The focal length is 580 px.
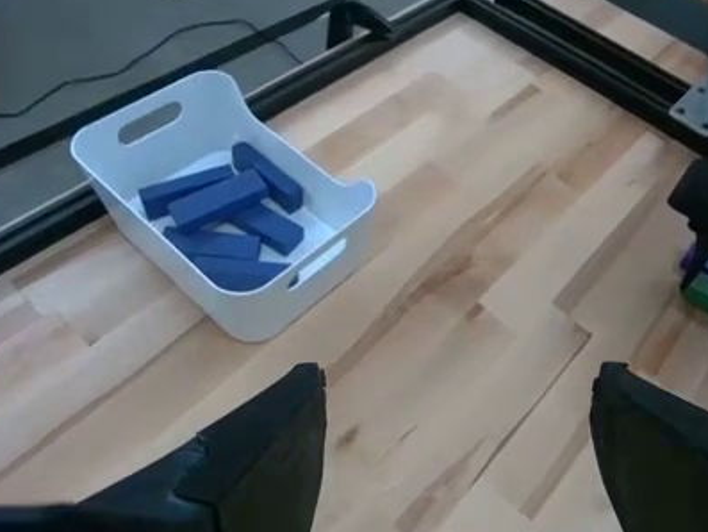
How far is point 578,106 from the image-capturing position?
2.024ft

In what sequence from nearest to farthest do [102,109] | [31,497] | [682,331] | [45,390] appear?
[31,497] → [45,390] → [682,331] → [102,109]

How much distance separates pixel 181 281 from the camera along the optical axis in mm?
428

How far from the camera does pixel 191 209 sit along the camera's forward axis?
0.46 metres

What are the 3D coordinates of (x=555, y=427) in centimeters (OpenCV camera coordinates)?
(14.6, 11.7, 40.3)

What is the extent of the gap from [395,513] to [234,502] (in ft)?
1.09

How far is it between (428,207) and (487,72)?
0.724ft

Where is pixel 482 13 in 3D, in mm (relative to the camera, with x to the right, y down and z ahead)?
(155, -303, 691)

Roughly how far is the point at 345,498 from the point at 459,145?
13.90 inches

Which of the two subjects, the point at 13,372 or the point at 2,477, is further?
the point at 13,372

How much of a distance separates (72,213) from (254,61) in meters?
1.67

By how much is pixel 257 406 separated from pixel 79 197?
45.2cm

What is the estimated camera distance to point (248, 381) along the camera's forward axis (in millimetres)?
415

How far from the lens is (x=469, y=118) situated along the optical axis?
0.59 m

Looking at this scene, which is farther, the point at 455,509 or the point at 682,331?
the point at 682,331

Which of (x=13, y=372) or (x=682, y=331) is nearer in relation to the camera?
(x=13, y=372)

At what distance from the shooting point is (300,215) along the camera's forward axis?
496mm

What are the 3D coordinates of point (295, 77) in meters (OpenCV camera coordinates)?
(-0.057, -0.187, 0.590)

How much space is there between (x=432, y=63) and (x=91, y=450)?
1.646ft

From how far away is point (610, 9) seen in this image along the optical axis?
2.387ft

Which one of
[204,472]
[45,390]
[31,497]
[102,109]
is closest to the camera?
[204,472]

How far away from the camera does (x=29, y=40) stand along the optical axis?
6.511 feet

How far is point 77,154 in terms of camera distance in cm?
42.7
